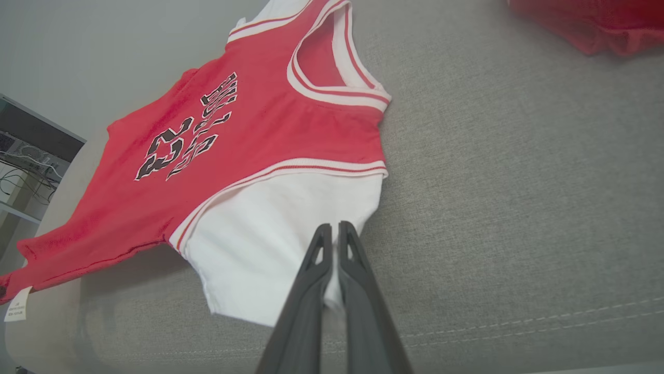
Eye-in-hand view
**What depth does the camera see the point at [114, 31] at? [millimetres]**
About 631 millimetres.

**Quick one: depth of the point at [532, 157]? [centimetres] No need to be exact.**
The point at [532, 157] sits about 16 centimetres away.

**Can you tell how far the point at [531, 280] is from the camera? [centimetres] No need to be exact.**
It's 14 centimetres away.

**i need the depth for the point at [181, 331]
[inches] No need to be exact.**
About 9 inches from the camera.

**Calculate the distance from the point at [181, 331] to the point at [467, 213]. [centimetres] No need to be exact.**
Close to 25 centimetres.

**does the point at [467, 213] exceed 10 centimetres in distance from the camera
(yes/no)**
yes

